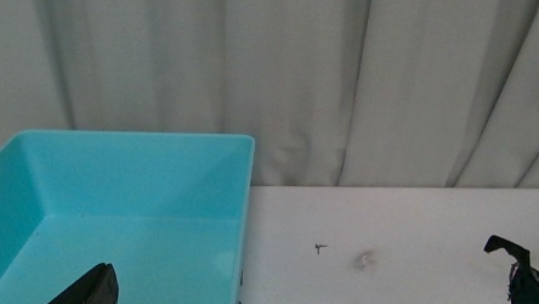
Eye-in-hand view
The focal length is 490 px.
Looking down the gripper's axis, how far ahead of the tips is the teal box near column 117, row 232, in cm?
32.8 centimetres
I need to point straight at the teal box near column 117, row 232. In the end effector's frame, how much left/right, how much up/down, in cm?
left: 15.9 centimetres, then down: 24.7 centimetres
